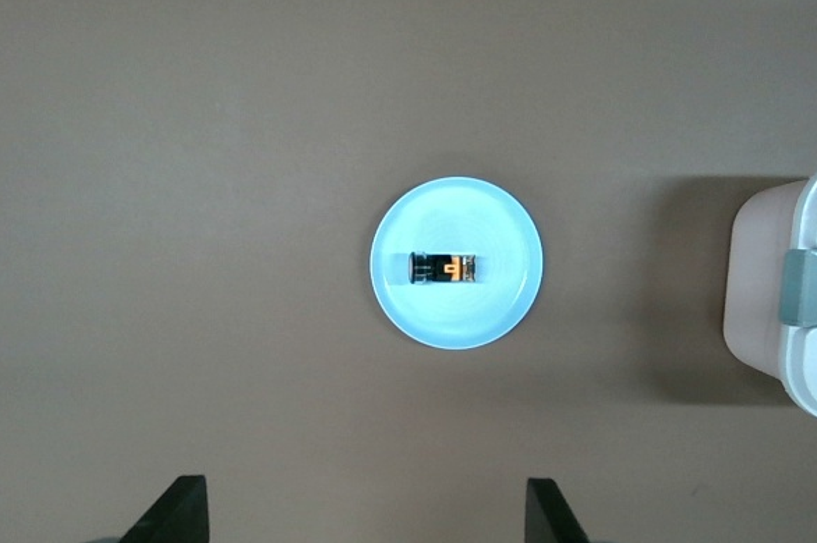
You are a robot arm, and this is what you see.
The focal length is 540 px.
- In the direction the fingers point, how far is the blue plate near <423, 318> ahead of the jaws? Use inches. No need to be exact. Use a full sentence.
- Projected onto the approach axis, the distance from the fingertips to the blue plate near <423, 318> comes to 17 inches.
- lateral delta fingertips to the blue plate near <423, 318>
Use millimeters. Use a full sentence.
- Taken left-right from the claw, the blue plate near <423, 318> is located 35 millimeters to the right.
